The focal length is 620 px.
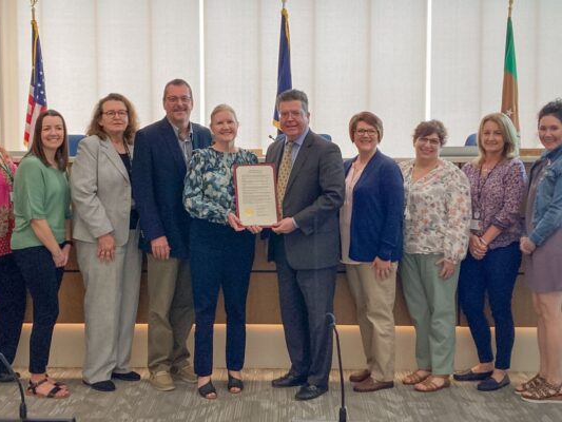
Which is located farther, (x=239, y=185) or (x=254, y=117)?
(x=254, y=117)

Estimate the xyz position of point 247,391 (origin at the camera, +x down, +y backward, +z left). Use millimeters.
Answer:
(948, -3265, 177)

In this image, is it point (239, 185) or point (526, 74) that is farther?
point (526, 74)

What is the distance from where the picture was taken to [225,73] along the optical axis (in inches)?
282

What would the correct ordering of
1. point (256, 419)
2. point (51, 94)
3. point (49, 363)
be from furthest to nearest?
point (51, 94), point (49, 363), point (256, 419)

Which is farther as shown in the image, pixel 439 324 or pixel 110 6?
pixel 110 6

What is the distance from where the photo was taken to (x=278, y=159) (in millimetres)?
3223

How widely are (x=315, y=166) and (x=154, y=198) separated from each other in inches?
32.9

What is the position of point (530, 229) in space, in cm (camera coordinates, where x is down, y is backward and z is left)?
(9, -316, -126)

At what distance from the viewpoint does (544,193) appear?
10.1 ft

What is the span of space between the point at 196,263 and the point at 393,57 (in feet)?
15.9

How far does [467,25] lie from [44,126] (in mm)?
5441

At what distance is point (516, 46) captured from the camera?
7142 millimetres

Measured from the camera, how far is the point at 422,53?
7152mm

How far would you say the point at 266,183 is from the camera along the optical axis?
308cm

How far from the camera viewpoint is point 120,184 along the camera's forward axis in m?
3.23

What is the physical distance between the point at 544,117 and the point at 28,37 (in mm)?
6006

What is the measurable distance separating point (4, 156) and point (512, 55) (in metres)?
5.21

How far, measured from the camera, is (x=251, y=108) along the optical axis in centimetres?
719

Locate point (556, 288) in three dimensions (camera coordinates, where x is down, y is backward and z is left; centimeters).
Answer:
(38, -306, -134)

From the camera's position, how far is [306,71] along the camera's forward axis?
716 cm

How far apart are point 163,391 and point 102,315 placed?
20.1 inches

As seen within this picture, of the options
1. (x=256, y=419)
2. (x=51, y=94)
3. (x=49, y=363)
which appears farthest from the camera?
(x=51, y=94)
